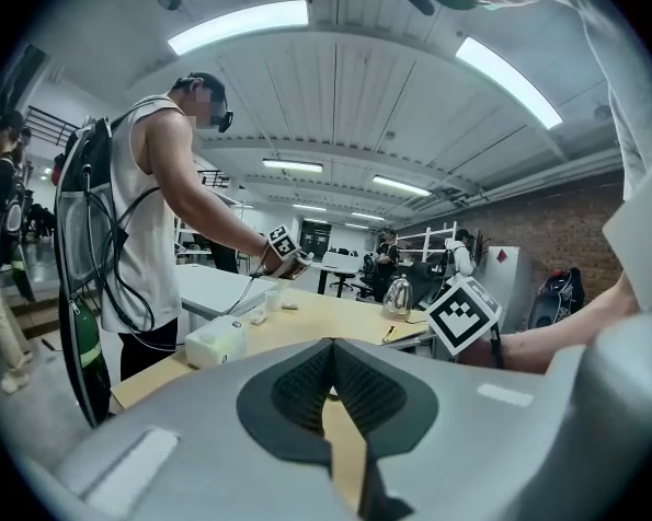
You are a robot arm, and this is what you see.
Is the separation between the spot at pixel (214, 161) and the camera under 2 meters? Answer yes or no.
No
Is the separation between the spot at pixel (372, 176) and the camera under 2 meters? Answer yes or no.
No
Is the separation between the spot at pixel (290, 258) and the camera under 0.3 meters? Answer yes or no.
No
Is the separation between the spot at pixel (411, 381) and the camera under 0.11 meters? Answer yes or no.
Yes
